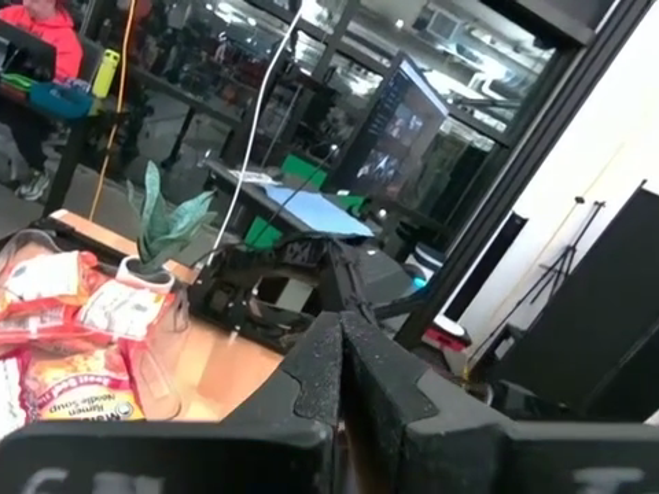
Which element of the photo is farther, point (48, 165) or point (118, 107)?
point (48, 165)

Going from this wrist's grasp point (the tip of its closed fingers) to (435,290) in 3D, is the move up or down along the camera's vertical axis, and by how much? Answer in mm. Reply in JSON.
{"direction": "down", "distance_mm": 60}

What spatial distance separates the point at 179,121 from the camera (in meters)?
3.59

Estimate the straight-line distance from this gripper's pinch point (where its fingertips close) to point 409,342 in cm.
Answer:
80.4

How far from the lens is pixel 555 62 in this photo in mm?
3551

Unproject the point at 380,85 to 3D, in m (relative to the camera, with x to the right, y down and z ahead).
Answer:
(0.119, -0.380, 1.061)

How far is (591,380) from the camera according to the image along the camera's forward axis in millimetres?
2900

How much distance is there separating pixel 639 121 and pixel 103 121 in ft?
10.79

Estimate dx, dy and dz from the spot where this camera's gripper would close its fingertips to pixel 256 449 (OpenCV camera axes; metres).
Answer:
(-0.007, -0.004, -0.075)

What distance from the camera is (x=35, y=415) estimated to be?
408 mm

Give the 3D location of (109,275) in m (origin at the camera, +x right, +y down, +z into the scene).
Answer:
(-0.381, 0.048, 0.737)

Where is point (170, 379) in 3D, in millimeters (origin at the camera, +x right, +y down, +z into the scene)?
(-242, 202, 656)

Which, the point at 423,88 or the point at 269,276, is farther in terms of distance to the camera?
the point at 423,88

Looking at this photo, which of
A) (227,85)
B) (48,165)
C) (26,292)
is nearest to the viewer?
(26,292)

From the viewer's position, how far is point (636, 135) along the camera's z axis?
3.08 meters

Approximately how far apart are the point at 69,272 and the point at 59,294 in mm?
36

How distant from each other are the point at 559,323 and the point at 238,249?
9.833ft

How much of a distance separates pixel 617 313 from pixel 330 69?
8.548ft

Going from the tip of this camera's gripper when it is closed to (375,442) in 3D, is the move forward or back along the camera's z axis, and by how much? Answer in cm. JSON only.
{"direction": "back", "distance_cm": 3.6}

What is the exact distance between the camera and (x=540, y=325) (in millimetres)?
3273

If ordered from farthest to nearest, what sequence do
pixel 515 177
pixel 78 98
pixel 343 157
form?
pixel 78 98 > pixel 343 157 > pixel 515 177

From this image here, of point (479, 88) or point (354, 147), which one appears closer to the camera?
point (354, 147)

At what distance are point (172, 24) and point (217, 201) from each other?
2708 mm

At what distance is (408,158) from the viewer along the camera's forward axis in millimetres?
1485

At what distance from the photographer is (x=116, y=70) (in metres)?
2.28

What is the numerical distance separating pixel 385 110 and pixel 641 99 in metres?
2.75

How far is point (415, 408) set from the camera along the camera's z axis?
0.06 meters
